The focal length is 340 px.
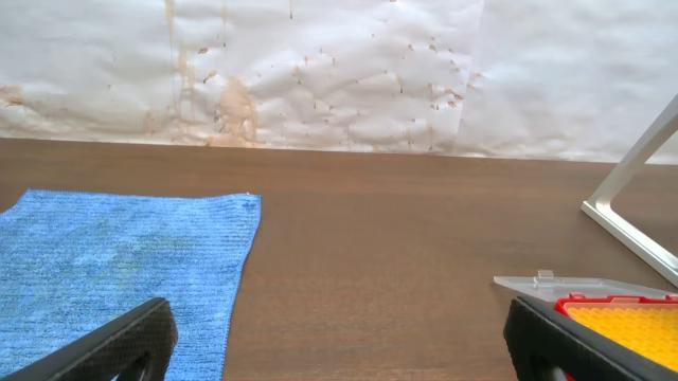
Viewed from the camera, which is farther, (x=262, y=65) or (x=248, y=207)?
(x=262, y=65)

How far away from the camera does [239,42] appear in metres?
0.536

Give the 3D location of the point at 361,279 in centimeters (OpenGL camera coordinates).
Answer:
(3.0, -8.9, -34.8)

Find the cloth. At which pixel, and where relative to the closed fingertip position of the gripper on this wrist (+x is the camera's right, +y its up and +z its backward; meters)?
(117, 266), offset (-0.211, -0.037, -0.239)

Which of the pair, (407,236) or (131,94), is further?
(131,94)

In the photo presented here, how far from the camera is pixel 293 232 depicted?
408 millimetres

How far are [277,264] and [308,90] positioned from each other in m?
0.328

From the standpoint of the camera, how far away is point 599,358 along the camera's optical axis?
0.063m

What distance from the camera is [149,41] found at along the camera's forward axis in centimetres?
52.6

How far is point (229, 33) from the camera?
20.80 inches

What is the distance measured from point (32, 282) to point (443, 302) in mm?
381

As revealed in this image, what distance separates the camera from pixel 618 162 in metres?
0.666

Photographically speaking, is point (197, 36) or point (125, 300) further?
point (197, 36)

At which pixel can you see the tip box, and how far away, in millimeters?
[624, 318], 267 millimeters

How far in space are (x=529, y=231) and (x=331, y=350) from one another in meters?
0.314

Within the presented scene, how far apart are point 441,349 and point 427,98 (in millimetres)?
431

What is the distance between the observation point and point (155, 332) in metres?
0.091

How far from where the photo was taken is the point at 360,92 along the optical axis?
1.909 feet

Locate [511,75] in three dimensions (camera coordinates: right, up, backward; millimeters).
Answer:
(306, 199, -583)
